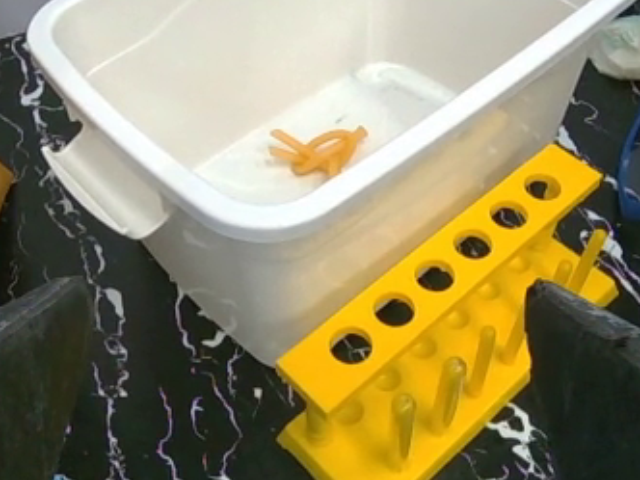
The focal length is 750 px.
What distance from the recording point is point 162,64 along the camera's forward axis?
0.50m

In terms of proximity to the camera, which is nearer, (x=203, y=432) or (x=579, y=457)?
(x=579, y=457)

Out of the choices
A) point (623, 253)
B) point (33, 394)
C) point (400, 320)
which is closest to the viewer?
point (33, 394)

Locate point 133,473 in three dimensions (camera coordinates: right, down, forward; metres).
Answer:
(-0.108, 0.135, 0.440)

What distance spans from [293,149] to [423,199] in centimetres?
18.1

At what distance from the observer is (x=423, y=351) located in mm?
470

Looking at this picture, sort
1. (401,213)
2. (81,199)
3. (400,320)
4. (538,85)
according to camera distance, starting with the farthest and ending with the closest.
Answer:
(400,320)
(538,85)
(401,213)
(81,199)

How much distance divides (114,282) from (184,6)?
19.4 cm

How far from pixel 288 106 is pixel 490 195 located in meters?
0.23

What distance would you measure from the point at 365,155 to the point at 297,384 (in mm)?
258

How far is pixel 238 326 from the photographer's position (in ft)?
1.53

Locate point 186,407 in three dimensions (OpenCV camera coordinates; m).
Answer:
(-0.082, 0.102, 0.465)

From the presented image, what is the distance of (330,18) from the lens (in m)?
0.59

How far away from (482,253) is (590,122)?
6.90 inches

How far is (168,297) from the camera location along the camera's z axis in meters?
0.52

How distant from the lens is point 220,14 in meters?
0.51

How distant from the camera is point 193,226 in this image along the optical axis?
0.39 metres

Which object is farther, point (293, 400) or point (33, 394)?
point (293, 400)

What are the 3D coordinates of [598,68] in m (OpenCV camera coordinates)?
(0.244, -0.151, 0.652)

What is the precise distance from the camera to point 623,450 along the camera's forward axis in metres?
0.10

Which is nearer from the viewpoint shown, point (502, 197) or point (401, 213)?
point (401, 213)

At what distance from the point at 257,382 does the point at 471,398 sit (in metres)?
0.13

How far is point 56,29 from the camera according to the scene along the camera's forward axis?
0.42 meters
